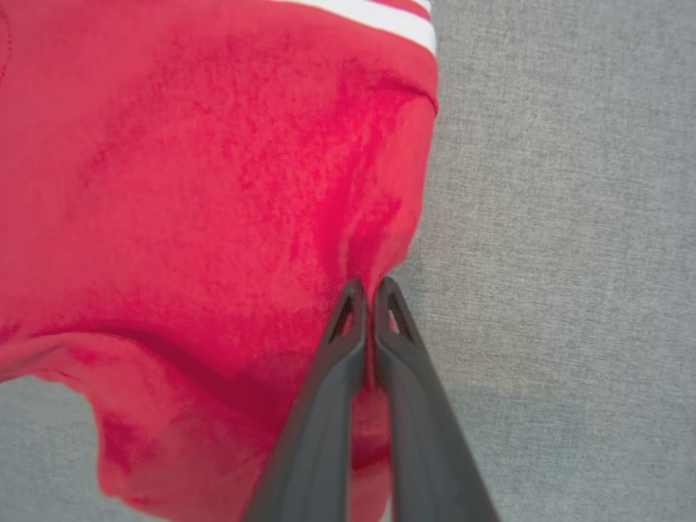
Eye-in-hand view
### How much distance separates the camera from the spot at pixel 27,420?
I'd estimate 6.4 inches.

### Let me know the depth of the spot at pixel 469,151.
The camera is 5.9 inches from the spot at pixel 469,151.

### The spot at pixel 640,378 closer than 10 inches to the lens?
yep

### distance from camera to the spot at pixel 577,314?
Roughly 5.9 inches.

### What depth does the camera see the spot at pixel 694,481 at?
It's 6.2 inches away.

